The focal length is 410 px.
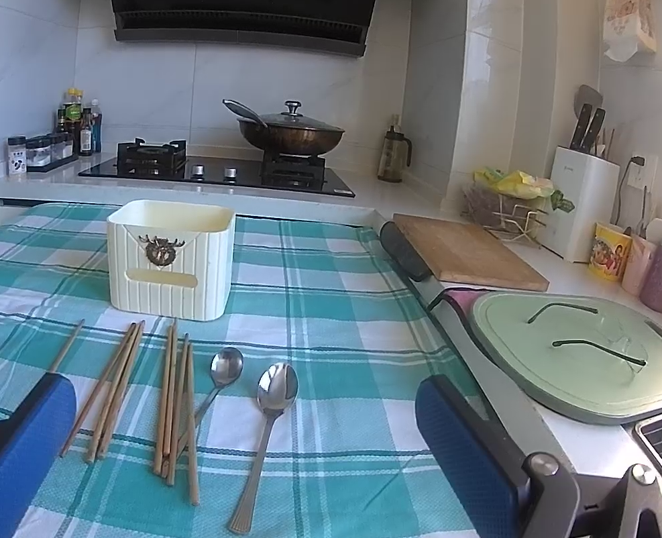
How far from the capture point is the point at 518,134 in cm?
101.7

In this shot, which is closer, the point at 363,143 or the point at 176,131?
the point at 176,131

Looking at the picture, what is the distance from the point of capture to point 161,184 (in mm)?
930

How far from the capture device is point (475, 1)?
0.891 m

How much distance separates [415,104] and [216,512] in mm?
1335

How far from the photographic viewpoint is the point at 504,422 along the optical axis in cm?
38.6

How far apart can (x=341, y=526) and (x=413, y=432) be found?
0.138m

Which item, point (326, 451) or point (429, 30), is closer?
point (326, 451)

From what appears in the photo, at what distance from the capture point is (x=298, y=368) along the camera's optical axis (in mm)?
458

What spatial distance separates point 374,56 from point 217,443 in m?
1.408

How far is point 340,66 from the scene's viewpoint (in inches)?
53.48

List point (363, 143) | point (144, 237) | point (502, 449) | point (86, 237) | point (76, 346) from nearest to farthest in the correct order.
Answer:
point (502, 449)
point (76, 346)
point (144, 237)
point (86, 237)
point (363, 143)

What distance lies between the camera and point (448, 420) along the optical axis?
0.101 meters

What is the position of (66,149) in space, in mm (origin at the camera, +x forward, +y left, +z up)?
(1060, 817, 381)

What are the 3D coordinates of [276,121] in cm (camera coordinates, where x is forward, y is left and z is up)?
(104.2, 13.7, 39.1)

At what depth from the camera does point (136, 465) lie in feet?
0.924

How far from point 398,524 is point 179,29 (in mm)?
1415

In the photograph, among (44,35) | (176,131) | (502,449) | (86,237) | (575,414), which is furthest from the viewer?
(176,131)

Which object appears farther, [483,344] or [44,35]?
[44,35]

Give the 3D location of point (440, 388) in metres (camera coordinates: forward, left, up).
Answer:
(0.110, -0.032, -0.033)

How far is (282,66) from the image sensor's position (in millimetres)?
1330

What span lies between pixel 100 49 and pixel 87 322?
4.095 feet

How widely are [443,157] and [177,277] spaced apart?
865 millimetres
